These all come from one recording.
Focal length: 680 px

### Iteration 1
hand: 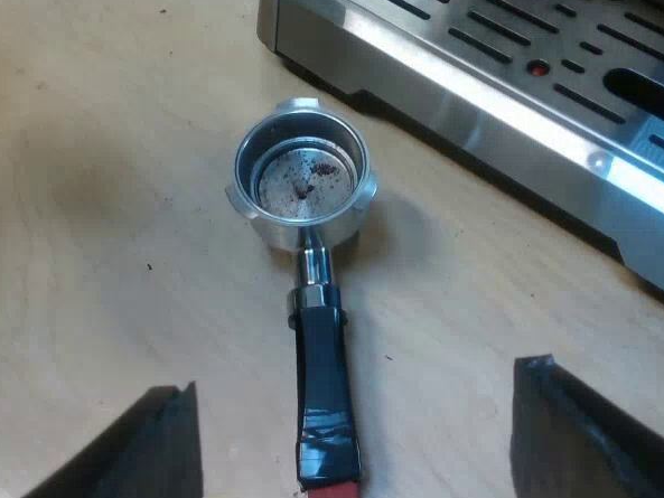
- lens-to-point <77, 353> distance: 325mm

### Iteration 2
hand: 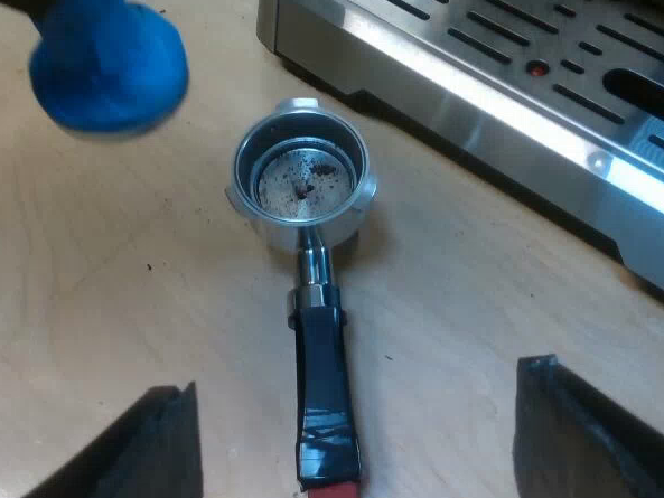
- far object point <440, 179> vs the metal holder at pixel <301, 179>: point <440, 179>
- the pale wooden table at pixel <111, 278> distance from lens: 346mm

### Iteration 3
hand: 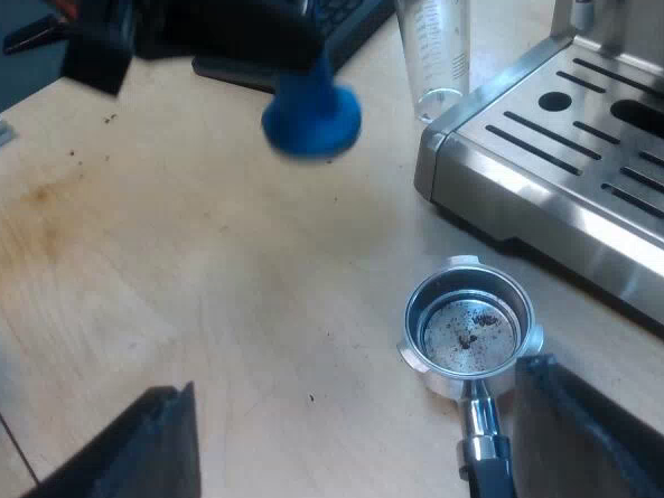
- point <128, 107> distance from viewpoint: 593mm
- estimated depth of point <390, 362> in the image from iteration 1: 312mm
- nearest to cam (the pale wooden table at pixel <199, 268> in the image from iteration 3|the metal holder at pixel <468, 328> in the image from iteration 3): the metal holder
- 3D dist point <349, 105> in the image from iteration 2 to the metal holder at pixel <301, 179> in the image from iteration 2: 101mm
